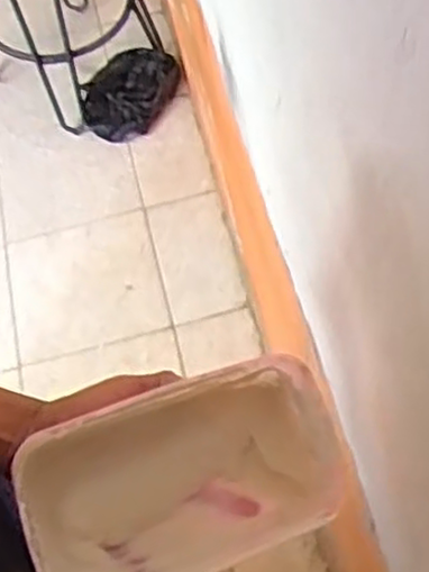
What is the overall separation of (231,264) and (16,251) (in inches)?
18.54

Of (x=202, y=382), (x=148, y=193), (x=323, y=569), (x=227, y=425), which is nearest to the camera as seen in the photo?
(x=202, y=382)

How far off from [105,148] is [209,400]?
1.420 m

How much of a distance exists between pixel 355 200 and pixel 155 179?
4.578 ft

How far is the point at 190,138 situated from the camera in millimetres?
1923

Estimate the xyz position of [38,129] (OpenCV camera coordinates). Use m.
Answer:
(-0.427, -0.381, 1.960)

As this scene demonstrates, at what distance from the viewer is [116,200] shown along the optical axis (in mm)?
1864

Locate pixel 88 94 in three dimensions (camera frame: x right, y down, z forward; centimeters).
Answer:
(-29.3, -44.5, 186.2)

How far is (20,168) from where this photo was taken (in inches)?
77.25

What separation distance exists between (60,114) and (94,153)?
4.74 inches

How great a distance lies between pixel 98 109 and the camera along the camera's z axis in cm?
187.7

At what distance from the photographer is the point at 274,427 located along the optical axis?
21.31 inches

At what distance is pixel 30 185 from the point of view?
1951 mm

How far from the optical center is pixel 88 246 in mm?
1715

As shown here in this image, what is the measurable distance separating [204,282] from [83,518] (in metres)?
1.144

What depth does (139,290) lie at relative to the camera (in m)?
1.637

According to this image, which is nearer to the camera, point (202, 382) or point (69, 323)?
point (202, 382)

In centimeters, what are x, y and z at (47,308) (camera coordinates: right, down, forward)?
(-34.1, 4.6, 165.4)

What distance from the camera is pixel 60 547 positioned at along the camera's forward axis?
1.619 feet

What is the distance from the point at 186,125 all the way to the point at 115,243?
0.392m

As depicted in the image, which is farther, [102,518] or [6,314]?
[6,314]

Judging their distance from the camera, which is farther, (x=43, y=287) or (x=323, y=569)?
(x=43, y=287)

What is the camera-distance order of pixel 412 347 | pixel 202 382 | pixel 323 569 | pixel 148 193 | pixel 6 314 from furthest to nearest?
pixel 148 193, pixel 6 314, pixel 323 569, pixel 202 382, pixel 412 347
